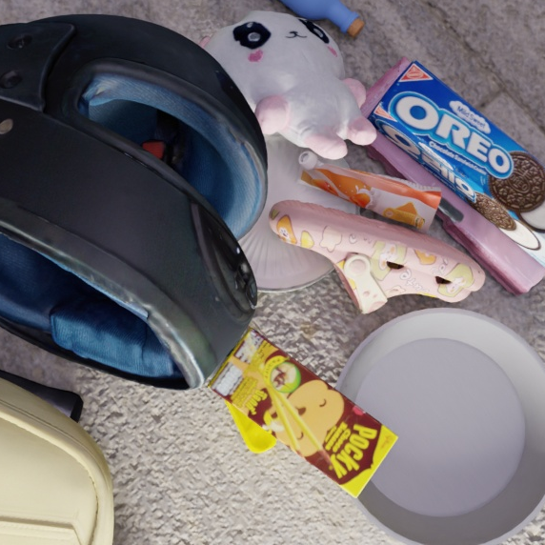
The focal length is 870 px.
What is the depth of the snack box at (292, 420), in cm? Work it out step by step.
Edges: (222, 367), (371, 477)
Actual span ≈ 15.1 cm
Span in the image = √((371 - 222)² + (477 - 367)²) = 185 px
Depth = focal length · actual span / span in the image = 870 · 15.1 / 185 = 71.0 cm
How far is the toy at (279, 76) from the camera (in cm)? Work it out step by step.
Edges: (248, 14), (345, 156)
Actual span ≈ 14.7 cm
Span in the image = √((345 - 248)² + (156 - 14)²) = 172 px
Depth = focal length · actual span / span in the image = 870 · 14.7 / 172 = 74.4 cm
